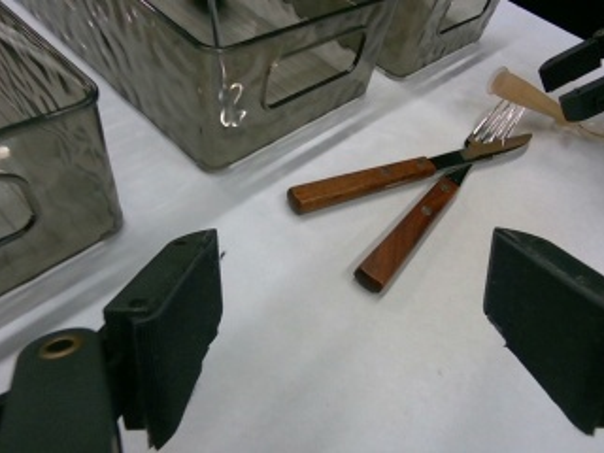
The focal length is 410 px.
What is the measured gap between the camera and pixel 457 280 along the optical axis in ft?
0.72

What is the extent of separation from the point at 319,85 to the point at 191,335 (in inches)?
8.08

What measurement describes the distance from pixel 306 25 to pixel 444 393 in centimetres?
18.6

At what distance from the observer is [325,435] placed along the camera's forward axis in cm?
16.2

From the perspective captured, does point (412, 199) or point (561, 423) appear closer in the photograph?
point (561, 423)

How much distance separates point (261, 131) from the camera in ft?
0.78

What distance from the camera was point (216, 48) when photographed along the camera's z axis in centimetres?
17.5

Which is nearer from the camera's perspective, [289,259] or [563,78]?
[289,259]

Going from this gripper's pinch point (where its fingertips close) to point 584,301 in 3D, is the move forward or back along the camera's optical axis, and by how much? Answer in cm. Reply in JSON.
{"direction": "back", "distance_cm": 4.4}

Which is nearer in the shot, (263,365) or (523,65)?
(263,365)

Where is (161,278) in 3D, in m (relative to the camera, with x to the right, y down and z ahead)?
(-0.026, 0.010, 0.078)

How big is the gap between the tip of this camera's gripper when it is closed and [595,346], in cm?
5.9

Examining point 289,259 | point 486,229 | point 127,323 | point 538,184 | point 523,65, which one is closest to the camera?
point 127,323

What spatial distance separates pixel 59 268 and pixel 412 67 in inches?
11.12

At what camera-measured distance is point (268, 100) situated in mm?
225

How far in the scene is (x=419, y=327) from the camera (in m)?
0.20

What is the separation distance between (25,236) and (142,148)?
3.68 inches

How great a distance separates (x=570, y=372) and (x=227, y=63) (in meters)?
0.17

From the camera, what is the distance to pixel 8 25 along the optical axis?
0.575 ft

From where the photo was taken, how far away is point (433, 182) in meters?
0.26

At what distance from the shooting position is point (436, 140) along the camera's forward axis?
11.45 inches

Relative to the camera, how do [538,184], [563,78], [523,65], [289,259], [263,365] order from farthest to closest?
[523,65]
[563,78]
[538,184]
[289,259]
[263,365]

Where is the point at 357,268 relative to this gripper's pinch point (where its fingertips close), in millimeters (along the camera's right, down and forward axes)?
(12, 13, 88)

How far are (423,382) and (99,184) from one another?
0.16 meters

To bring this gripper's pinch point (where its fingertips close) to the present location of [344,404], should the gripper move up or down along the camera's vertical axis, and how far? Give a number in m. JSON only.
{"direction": "down", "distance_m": 0.067}

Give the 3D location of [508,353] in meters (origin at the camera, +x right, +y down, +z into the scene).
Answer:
(0.102, 0.063, 0.196)

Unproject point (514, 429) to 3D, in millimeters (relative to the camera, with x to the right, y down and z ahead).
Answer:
(93, 89, 174)
